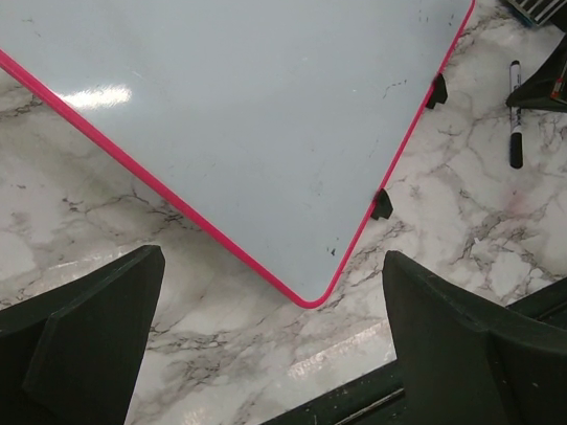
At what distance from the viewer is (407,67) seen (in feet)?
1.28

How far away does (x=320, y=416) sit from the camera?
1.137 feet

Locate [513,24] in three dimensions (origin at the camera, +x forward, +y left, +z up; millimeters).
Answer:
(523, -298, 244)

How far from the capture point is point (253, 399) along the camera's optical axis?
333mm

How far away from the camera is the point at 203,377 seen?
32.6cm

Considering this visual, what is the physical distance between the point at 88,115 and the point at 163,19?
0.236 feet

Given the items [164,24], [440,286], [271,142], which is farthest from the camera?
[271,142]

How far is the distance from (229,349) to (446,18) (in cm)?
39.7

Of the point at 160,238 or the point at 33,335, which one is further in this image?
the point at 160,238

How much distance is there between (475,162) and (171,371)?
14.77 inches

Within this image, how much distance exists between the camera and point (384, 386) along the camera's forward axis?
14.46 inches

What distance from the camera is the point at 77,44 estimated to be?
8.04 inches

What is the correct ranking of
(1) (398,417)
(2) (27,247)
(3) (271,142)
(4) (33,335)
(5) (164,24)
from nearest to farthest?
(4) (33,335) < (5) (164,24) < (3) (271,142) < (2) (27,247) < (1) (398,417)

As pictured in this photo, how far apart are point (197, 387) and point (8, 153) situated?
0.24 m

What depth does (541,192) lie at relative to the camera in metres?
0.47

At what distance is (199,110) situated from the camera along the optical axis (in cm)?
25.2

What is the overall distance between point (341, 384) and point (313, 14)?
1.001ft

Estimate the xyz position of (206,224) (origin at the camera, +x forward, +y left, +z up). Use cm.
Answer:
(26.1, 4.9, -0.8)

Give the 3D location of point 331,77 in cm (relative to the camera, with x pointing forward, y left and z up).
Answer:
(32.6, -3.8, 10.7)

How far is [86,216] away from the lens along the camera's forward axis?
32.9 centimetres

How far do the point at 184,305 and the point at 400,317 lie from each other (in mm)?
243

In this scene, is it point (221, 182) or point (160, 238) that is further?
point (160, 238)

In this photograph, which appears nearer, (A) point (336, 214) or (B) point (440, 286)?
(B) point (440, 286)
